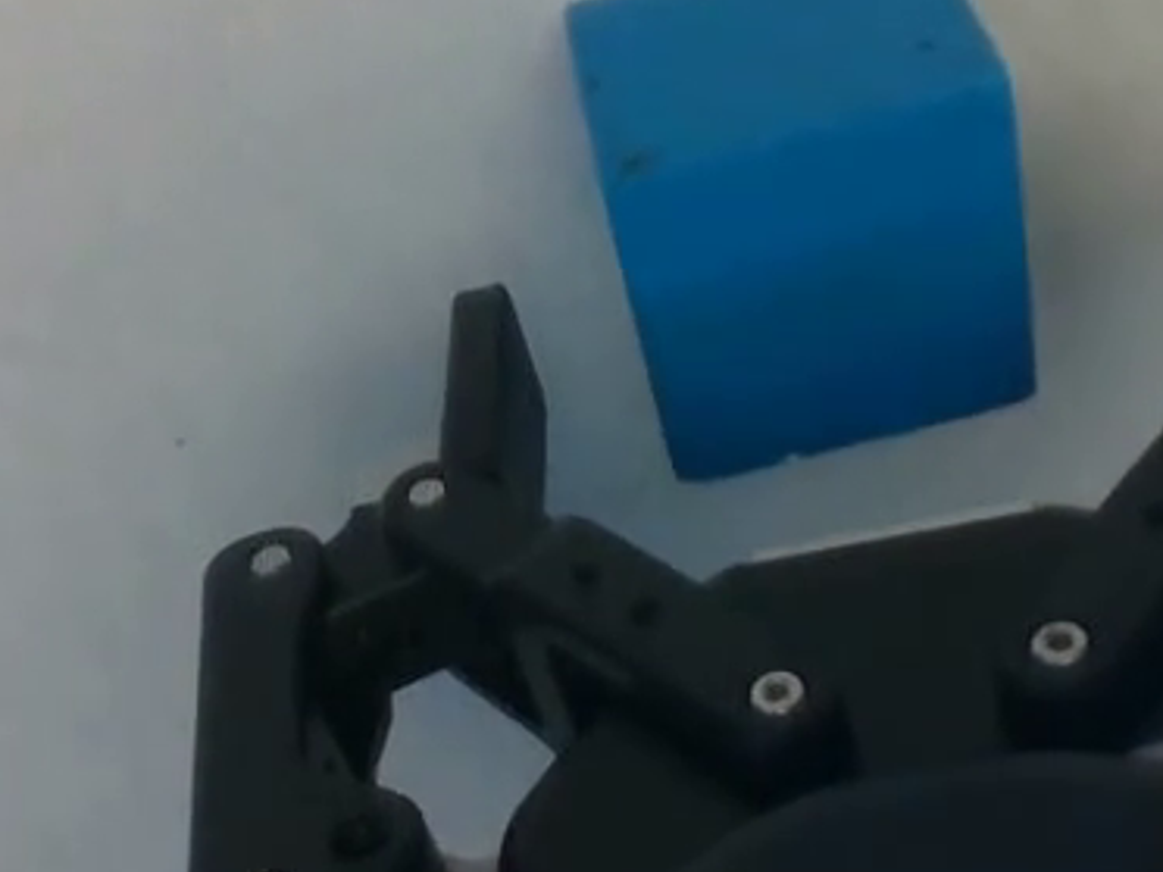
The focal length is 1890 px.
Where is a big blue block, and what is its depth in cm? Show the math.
Pixel: (798, 101)
Edges: (618, 243), (1018, 143)
Size in pixels = sqrt((1018 - 618)^2 + (243 - 143)^2) = 412 px
Physical size ≈ 4.6 cm
Depth = focal length * physical size / size in pixels = 1890 * 4.6 / 412 = 21.1 cm
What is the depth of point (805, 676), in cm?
13.8
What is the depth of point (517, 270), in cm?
27.7
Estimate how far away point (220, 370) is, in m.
0.284
